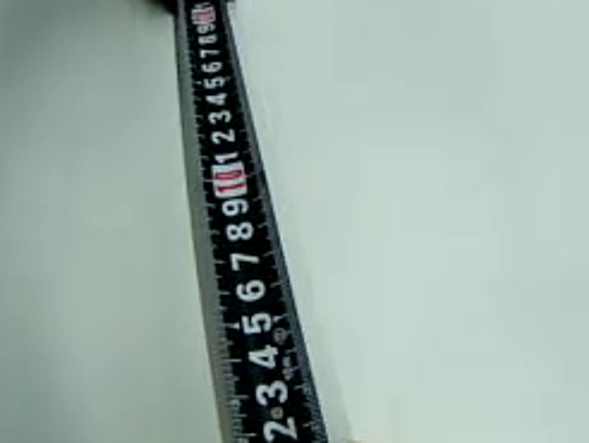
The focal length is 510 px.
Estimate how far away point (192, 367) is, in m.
0.143
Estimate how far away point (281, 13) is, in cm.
23.3
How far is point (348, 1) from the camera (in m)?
0.237
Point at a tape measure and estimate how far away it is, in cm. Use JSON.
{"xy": [271, 413], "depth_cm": 12.4}
